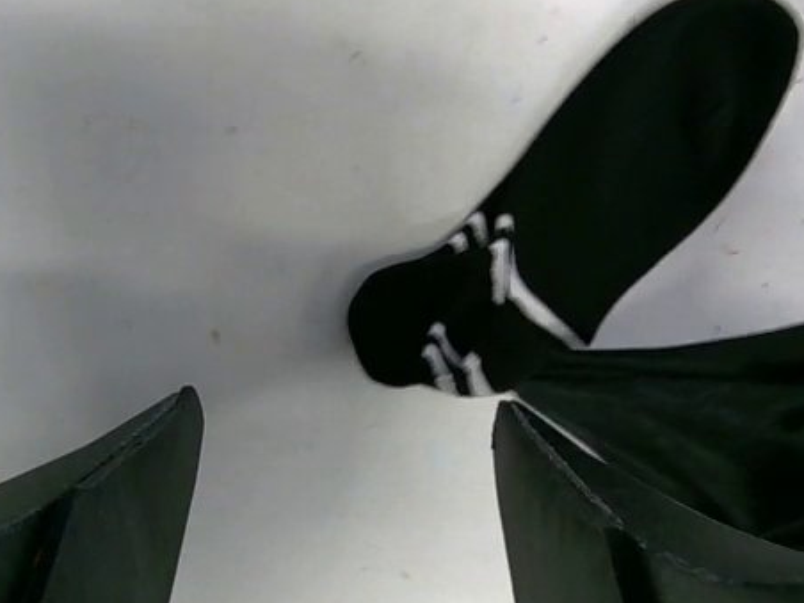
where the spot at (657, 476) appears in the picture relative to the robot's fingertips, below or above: Below.
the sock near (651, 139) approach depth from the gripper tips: 0.114 m.
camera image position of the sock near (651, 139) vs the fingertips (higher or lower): Higher.
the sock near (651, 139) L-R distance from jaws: Right 0.096 m.
